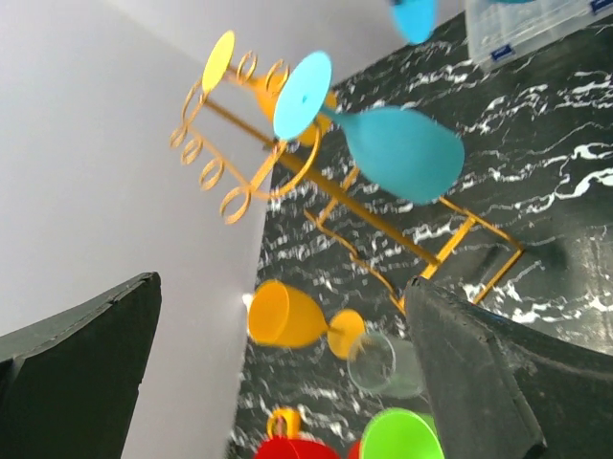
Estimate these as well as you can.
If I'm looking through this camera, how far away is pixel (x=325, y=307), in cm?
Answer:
70.6cm.
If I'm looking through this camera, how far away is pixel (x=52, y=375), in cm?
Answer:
7.9cm.
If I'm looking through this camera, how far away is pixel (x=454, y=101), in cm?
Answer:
66.2cm.
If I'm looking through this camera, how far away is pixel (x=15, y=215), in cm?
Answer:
59.3cm.
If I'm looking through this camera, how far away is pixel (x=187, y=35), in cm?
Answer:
81.6cm.
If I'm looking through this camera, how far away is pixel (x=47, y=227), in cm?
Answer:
62.1cm.
